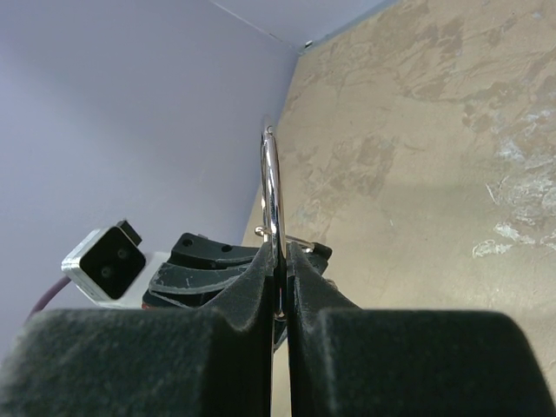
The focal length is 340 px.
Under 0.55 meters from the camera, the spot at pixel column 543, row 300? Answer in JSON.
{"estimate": true}
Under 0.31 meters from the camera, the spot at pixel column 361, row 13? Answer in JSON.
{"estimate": false}
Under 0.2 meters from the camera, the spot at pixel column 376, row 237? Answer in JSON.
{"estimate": false}
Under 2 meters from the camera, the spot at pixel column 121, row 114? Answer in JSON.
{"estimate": true}
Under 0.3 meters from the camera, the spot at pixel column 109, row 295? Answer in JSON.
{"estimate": true}
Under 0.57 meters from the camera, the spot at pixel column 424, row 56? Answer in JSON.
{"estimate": true}
